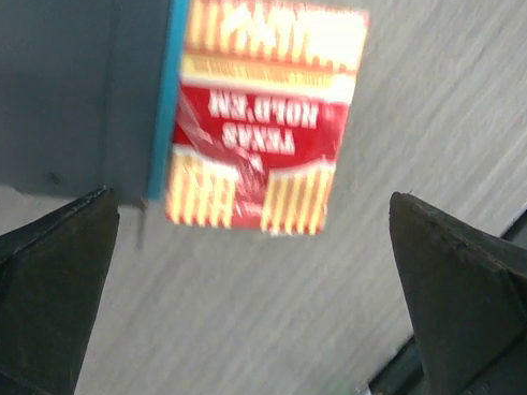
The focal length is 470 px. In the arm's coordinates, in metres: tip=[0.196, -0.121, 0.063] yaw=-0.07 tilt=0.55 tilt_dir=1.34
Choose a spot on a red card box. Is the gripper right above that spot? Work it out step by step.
Red card box: at (266, 113)
Where the gripper would land: (245, 162)
Error right in the image: about 0.009 m
Error up in the image: about 0.020 m
Image right, in the arm's axes = (cos(yaw), sin(yaw)) = (cos(-0.07), sin(-0.07)) = (0.998, -0.070)
Image up, in the arm's axes = (-sin(yaw), cos(yaw)) = (0.070, 0.998)
Move = error right * image right + error up * image up = 0.009 * (0.998, -0.070) + 0.020 * (0.070, 0.998) = (0.010, 0.019) m
Goal = tip + move = (0.196, -0.121) + (0.010, 0.019) = (0.206, -0.102) m
Distance to move = sqrt(0.010^2 + 0.019^2) = 0.021 m
Lined up (within 0.02 m)? 0.021 >= 0.02, so no
